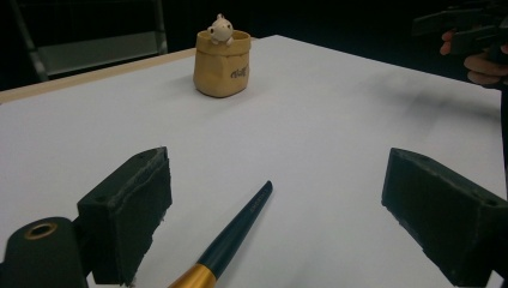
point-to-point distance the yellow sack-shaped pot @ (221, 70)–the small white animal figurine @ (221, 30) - 5 cm
